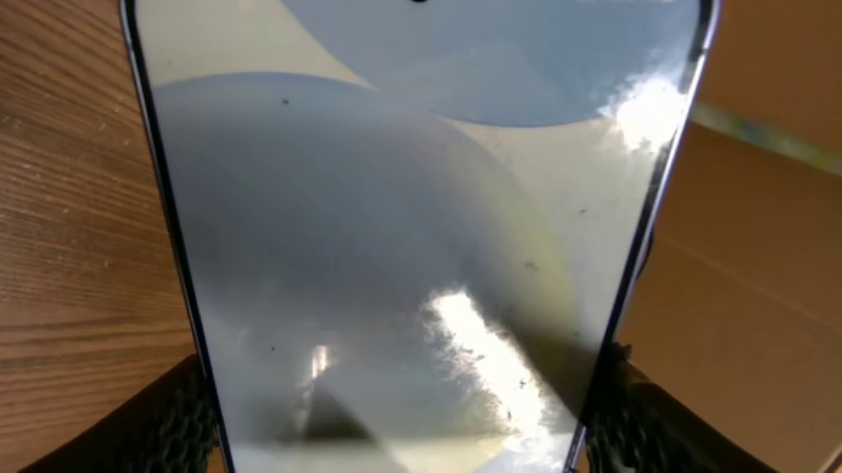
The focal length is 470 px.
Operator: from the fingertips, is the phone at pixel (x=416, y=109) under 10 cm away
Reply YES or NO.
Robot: YES.
